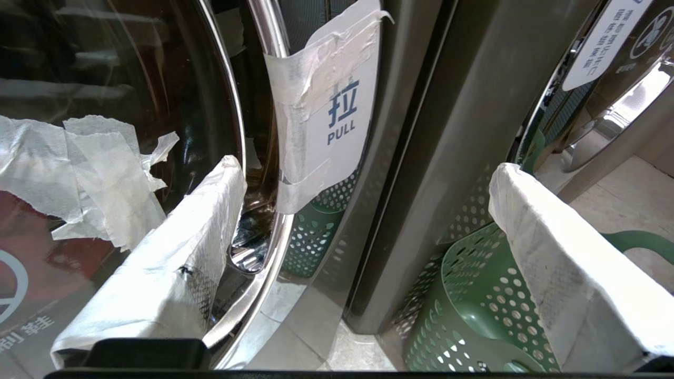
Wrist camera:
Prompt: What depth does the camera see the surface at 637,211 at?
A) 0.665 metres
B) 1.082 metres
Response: B

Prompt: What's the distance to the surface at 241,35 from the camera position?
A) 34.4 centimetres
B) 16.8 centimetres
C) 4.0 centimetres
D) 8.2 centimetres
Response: B

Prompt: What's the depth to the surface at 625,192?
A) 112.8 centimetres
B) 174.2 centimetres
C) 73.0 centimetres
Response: A

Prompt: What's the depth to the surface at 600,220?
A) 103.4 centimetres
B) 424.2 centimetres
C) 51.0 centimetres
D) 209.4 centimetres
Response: A

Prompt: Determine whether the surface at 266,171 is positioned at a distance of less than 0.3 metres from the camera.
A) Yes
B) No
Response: A

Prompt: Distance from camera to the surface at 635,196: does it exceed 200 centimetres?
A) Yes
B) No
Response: B

